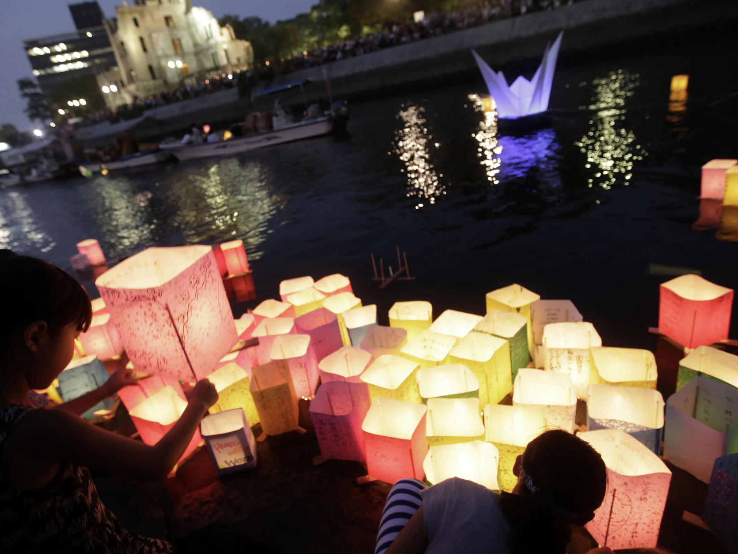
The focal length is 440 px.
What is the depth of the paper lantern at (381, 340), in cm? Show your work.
Edge pixels: (361, 342), (406, 342)
Real size ~ 28.7 cm
Apparent size = 406 - 361 = 45 px
Distance from the camera = focal length * real size / apparent size = 440 * 28.7 / 45 = 280.6 cm
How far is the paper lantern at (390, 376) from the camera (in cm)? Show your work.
Edge pixels: (359, 377), (415, 377)
Real size ~ 30.1 cm
Apparent size = 415 - 359 = 56 px
Distance from the camera = focal length * real size / apparent size = 440 * 30.1 / 56 = 236.5 cm
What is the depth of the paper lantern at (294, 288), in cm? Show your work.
Edge pixels: (280, 294), (312, 277)
Real size ~ 31.9 cm
Apparent size = sqrt((312 - 280)**2 + (294 - 277)**2) = 36 px
Distance from the camera = focal length * real size / apparent size = 440 * 31.9 / 36 = 389.9 cm
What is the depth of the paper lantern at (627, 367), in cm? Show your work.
Edge pixels: (589, 364), (657, 369)
Real size ~ 33.9 cm
Apparent size = sqrt((657 - 589)**2 + (369 - 364)**2) = 68 px
Distance from the camera = focal length * real size / apparent size = 440 * 33.9 / 68 = 219.4 cm
